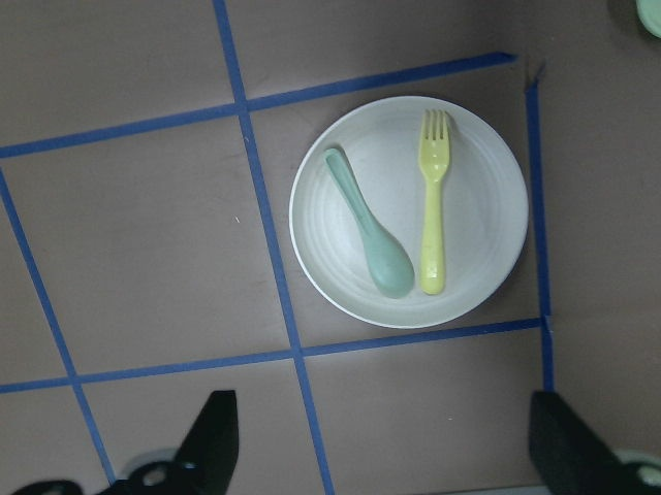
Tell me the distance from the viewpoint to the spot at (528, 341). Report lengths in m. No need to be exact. 0.44 m
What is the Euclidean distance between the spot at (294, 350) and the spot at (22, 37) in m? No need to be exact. 0.35 m
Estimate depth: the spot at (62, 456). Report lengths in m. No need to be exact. 0.49 m
